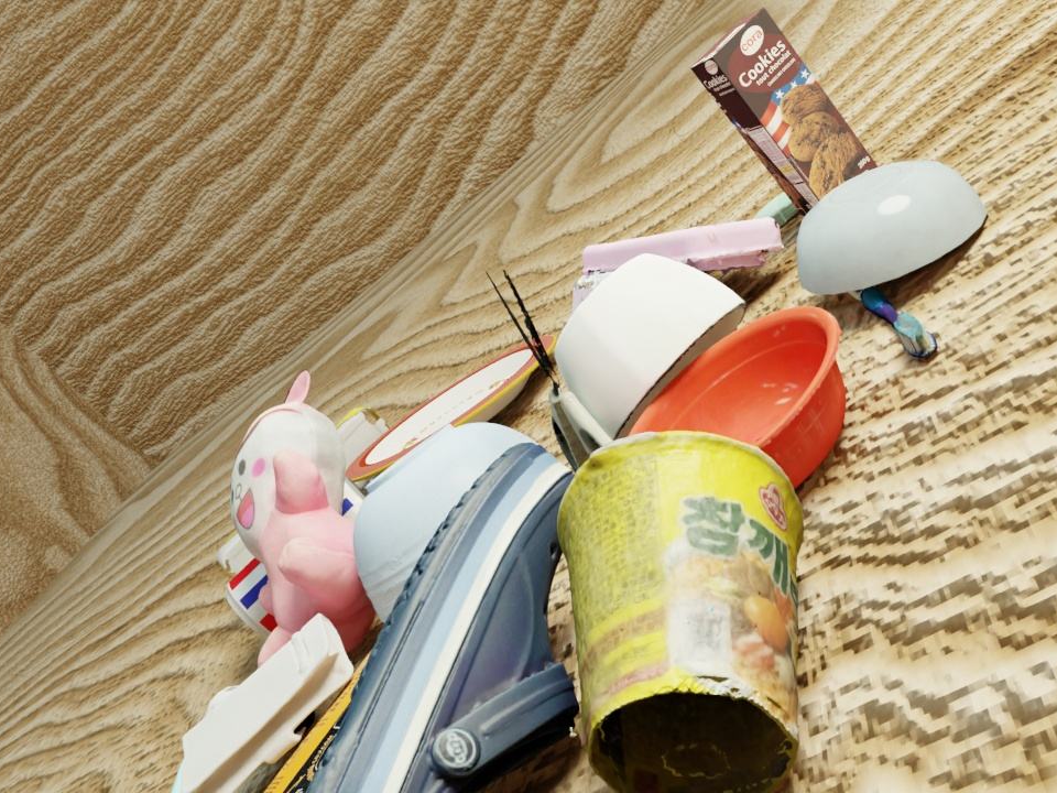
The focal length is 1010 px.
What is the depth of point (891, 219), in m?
0.543
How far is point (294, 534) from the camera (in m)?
0.691
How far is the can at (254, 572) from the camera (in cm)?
82.3
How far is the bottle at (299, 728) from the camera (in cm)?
67.0
